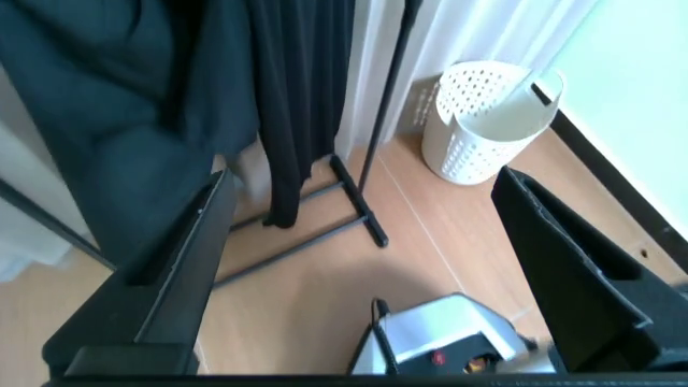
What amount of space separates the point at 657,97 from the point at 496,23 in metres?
0.642

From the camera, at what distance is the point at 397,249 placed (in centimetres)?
122.6

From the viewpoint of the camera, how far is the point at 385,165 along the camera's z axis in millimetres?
1413

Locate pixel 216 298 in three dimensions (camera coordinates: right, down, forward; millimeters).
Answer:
(-386, 326, 1088)

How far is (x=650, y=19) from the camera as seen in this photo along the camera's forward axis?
1.119 metres

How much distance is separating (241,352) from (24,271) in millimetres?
761

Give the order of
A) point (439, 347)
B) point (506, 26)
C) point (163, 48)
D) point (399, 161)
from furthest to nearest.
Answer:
point (399, 161) → point (506, 26) → point (439, 347) → point (163, 48)

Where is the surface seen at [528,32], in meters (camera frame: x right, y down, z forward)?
(0.661, -0.567, 1.209)

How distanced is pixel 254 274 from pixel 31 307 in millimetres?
666

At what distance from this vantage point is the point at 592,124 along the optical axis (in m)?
1.416

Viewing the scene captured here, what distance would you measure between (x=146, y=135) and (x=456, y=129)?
0.946m

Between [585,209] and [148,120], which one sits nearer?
[148,120]

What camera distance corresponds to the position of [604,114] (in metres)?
1.362

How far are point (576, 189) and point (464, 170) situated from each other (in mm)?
552

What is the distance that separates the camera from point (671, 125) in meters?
1.171

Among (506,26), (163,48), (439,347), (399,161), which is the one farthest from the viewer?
(399,161)

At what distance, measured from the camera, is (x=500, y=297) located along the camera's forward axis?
1.170 meters

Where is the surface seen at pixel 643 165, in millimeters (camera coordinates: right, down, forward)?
(1142, -111, 1293)

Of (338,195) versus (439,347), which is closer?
(439,347)

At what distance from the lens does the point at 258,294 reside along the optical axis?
1105 mm

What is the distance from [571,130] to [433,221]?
2.623ft

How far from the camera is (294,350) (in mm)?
1015

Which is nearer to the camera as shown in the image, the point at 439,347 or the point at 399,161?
the point at 439,347
